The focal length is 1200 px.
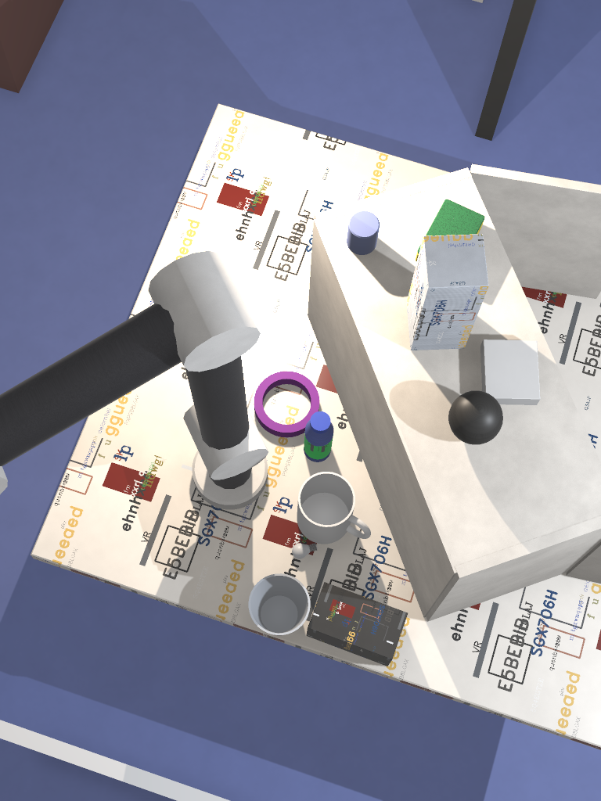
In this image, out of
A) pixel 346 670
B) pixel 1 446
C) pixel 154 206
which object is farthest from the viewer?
pixel 154 206

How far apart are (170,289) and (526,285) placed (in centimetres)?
88.4

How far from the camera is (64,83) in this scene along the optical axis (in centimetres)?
283.9

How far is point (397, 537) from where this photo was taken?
178.4 centimetres

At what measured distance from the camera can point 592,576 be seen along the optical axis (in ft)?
5.799

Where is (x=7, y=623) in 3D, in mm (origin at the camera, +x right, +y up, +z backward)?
(-589, -449, -2405)

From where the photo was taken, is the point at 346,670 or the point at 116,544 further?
the point at 346,670

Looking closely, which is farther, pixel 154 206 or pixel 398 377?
pixel 154 206

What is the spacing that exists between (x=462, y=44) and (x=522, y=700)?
68.61 inches

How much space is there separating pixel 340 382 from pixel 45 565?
0.914 metres

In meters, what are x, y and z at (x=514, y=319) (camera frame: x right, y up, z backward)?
(0.284, 0.108, -1.591)

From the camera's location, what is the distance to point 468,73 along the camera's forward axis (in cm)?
287.1

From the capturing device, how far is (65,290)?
2656mm

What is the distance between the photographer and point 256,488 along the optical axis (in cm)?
180.3

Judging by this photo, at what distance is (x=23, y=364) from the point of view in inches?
102.14

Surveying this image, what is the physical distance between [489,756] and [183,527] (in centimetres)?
90.6

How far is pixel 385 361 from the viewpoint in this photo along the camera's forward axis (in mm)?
1567
